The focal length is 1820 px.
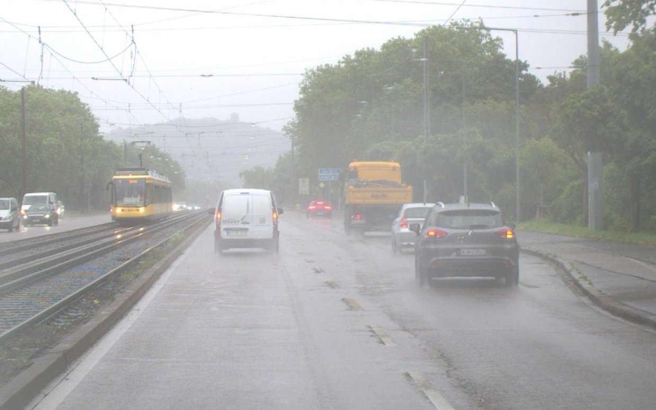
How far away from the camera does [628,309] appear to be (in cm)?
2678

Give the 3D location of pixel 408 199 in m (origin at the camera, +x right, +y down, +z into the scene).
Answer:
(3.10, -0.19, 70.40)

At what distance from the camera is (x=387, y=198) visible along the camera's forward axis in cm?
7039

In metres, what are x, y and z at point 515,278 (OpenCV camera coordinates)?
(3.12, 1.21, 30.43)

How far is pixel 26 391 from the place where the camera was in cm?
1557

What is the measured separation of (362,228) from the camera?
71.1 m

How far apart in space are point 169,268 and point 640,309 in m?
21.1

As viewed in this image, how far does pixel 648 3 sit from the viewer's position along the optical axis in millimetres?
25498

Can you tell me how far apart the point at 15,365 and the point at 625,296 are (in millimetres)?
13320

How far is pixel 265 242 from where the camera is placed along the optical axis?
47.9 meters

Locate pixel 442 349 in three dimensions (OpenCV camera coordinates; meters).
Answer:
(1.28, 1.62, 20.46)

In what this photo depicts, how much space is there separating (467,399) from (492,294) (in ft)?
51.4

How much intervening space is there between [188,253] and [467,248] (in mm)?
24063

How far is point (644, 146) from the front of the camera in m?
53.8

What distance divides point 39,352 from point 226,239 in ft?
91.6

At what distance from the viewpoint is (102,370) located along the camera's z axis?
1720 cm

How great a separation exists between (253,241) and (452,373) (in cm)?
3077

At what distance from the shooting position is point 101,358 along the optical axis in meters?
18.1
